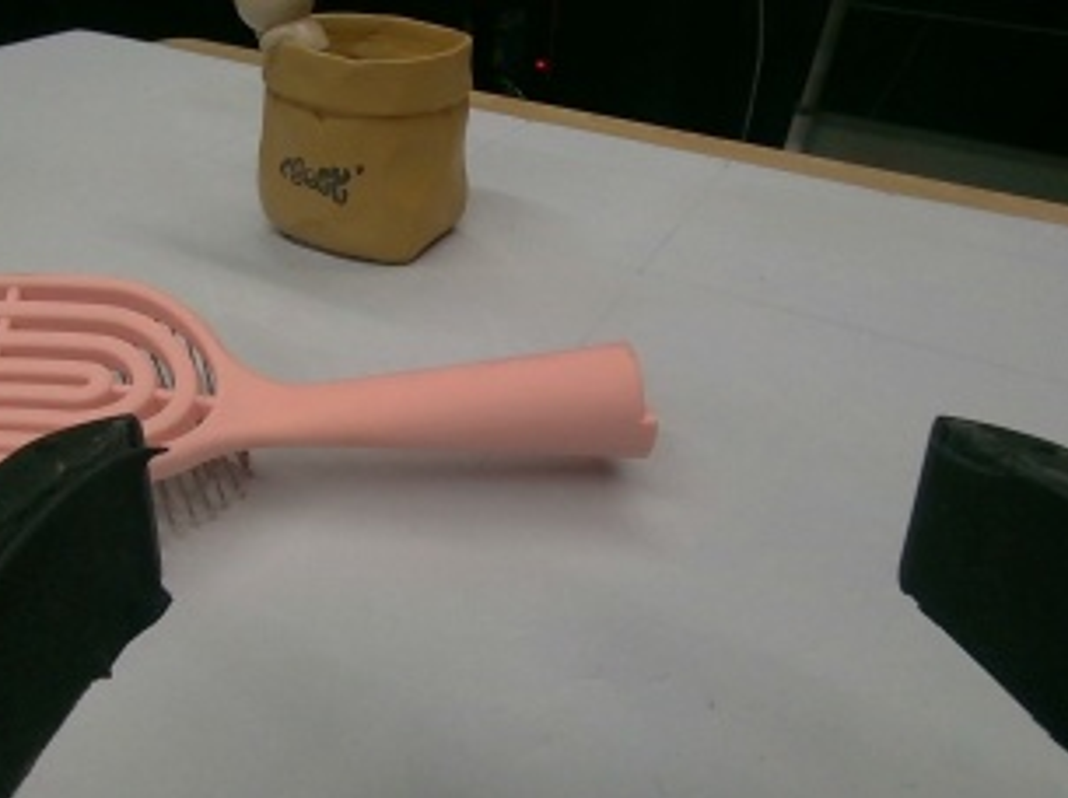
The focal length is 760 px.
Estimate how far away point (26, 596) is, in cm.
6.5
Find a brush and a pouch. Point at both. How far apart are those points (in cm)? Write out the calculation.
Brush: at (159, 393), depth ~ 18.6 cm
Pouch: at (362, 134), depth ~ 27.0 cm
Offset in the image plane ~ 10.2 cm
Depth offset = 27.0 - 18.6 = 8.4 cm
Straight-line distance = sqrt(offset in the image plane**2 + depth offset**2) = sqrt(10.2**2 + 8.4**2) = 13.2 cm
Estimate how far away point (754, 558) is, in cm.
18.7
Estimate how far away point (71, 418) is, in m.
0.171
